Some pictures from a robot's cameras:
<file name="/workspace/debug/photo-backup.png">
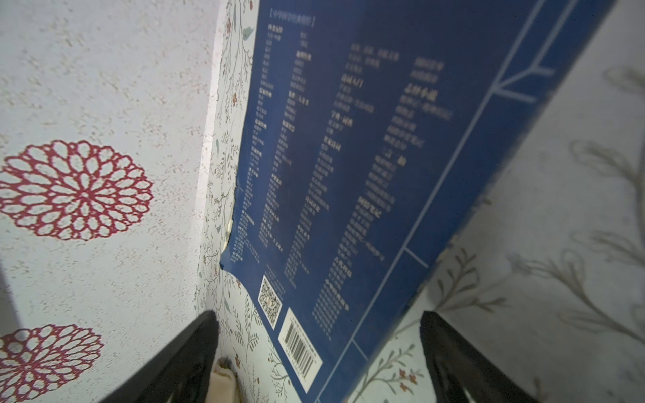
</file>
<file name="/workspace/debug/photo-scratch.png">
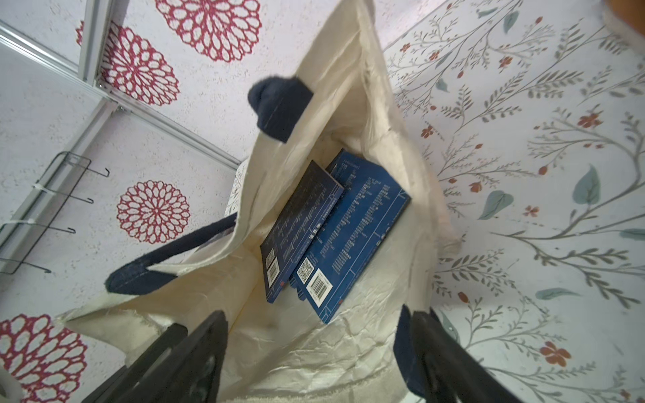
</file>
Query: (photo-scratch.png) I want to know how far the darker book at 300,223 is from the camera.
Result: approximately 33.9 cm
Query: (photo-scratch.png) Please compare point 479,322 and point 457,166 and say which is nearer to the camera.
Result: point 479,322
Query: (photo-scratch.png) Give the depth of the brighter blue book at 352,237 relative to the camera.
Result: approximately 28.7 cm
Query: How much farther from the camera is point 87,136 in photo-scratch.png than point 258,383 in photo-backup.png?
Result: 28.6 cm
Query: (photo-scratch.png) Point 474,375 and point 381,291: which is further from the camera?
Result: point 381,291
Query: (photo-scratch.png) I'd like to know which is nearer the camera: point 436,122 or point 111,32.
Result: point 436,122
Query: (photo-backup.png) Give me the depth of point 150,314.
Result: approximately 54.0 cm
